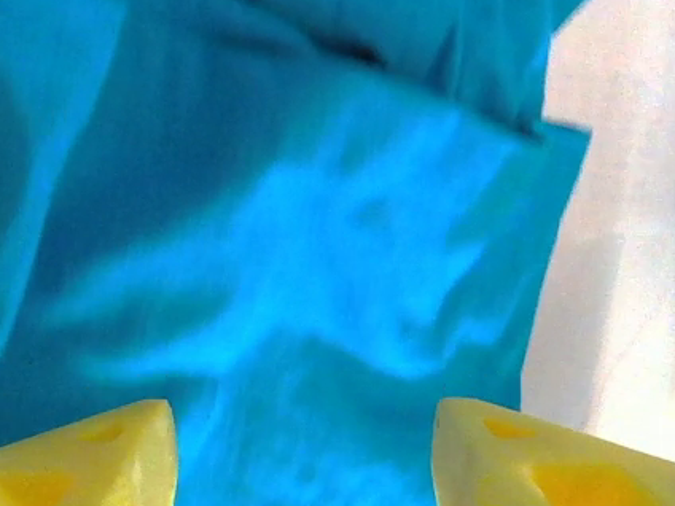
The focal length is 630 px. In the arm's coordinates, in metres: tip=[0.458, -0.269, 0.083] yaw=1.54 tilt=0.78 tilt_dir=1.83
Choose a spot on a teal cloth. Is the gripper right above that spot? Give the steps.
Teal cloth: at (113, 174)
Where the gripper would land: (153, 335)
Gap right in the image ≈ -0.004 m
Gap up in the image ≈ 0.033 m
Image right, in the arm's axes = (cos(yaw), sin(yaw)) = (cos(1.54), sin(1.54)) = (0.031, 1.000)
Image up, in the arm's axes = (-sin(yaw), cos(yaw)) = (-1.000, 0.031)
Move = gap right × image right + gap up × image up = -0.004 × (0.031, 1.000) + 0.033 × (-1.000, 0.031) = (-0.033, -0.003) m
New position = tip + move = (0.458, -0.269) + (-0.033, -0.003) = (0.425, -0.272) m
Distance to move = √((-0.033)² + (-0.003)²) = 0.033 m
Lined up (within 0.02 m)? 0.033 ≥ 0.02, so no
